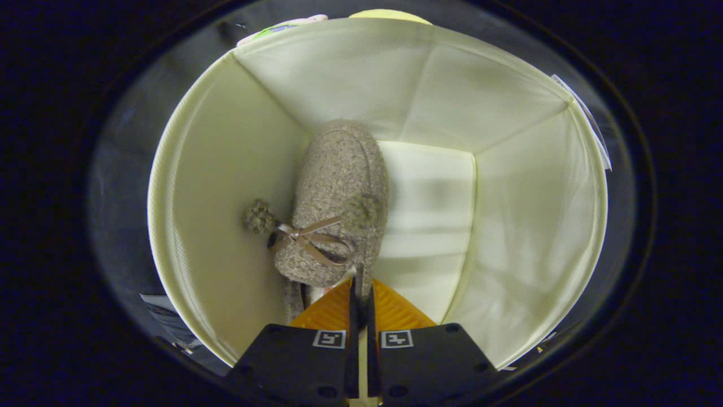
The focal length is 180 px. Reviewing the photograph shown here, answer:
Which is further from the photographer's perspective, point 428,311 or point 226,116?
point 428,311

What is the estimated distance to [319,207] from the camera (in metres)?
0.117

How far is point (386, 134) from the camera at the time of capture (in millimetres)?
168

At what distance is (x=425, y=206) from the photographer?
0.196 meters

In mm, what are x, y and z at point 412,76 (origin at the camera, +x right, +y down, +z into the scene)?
(27, -89, 77)

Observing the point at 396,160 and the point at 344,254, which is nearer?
the point at 344,254

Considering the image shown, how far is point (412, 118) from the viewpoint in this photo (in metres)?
0.131

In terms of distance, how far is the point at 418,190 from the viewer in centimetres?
19.6

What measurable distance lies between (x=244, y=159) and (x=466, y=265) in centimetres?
24.7

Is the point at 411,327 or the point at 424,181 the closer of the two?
the point at 411,327

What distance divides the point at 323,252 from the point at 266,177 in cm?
7.6

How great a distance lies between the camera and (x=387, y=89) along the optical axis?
95 mm

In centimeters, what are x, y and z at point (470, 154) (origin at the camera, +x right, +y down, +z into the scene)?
(12.7, -7.8, 19.0)

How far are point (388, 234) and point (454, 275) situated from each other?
0.336 ft

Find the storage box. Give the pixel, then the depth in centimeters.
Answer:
[215, 186], 7.5 centimeters

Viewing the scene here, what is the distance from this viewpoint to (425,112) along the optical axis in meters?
0.119

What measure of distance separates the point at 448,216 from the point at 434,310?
14.1cm

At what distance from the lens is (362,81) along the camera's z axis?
8.9 cm
